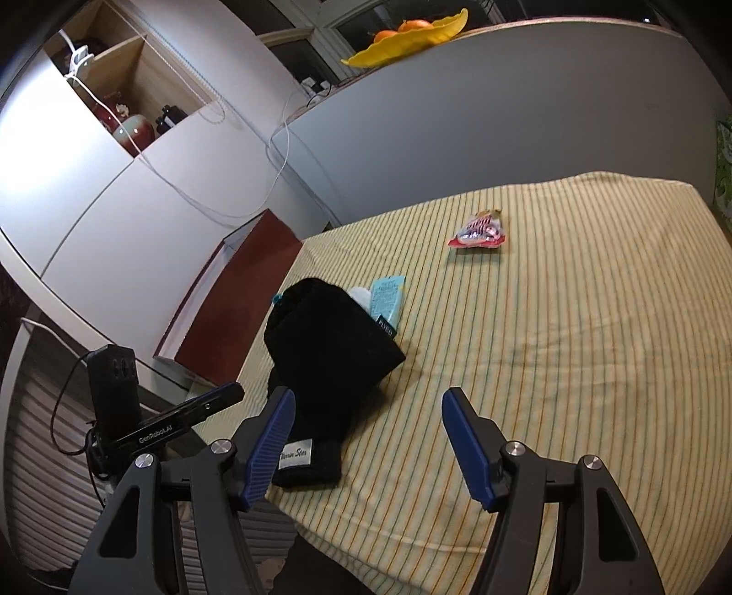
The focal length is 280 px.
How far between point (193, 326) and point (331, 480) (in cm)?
27.5

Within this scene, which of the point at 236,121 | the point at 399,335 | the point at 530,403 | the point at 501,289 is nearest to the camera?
the point at 530,403

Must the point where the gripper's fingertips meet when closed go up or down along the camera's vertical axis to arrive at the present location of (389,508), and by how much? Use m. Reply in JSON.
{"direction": "down", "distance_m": 0.098}

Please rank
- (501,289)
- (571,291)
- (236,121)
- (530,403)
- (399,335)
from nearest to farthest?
(530,403), (571,291), (501,289), (399,335), (236,121)

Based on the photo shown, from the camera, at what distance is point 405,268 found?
0.306m

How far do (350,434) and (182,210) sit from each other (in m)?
0.553

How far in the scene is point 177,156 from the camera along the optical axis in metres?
0.439

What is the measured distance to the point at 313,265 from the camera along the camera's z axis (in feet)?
1.425

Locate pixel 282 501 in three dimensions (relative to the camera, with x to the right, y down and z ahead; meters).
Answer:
(-0.080, 0.172, 0.215)

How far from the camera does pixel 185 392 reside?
47.0 centimetres

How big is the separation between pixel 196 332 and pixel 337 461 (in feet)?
0.867

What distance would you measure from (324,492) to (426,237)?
286mm

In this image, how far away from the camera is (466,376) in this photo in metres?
0.198

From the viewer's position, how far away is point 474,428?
8.3cm

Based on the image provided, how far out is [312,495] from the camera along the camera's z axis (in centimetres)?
20.5

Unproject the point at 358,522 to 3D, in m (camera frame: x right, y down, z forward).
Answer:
(-0.007, 0.152, 0.171)

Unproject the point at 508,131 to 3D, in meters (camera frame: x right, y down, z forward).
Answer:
(0.278, -0.371, 0.418)

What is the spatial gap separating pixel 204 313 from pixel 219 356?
66 mm

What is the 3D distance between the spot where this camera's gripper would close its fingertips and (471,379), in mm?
100

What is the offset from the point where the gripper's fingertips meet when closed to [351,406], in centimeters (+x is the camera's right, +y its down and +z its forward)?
(-1.4, 3.3, 8.9)

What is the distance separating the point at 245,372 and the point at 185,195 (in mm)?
415

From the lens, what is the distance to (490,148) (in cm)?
46.7

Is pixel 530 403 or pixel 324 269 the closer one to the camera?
pixel 530 403

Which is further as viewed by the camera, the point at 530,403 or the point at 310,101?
the point at 310,101

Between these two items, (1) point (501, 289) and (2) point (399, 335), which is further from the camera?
(2) point (399, 335)

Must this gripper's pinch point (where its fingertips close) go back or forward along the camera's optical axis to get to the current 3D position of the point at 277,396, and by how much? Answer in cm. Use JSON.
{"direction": "back", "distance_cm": 2.4}

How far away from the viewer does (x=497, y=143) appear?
1.475ft
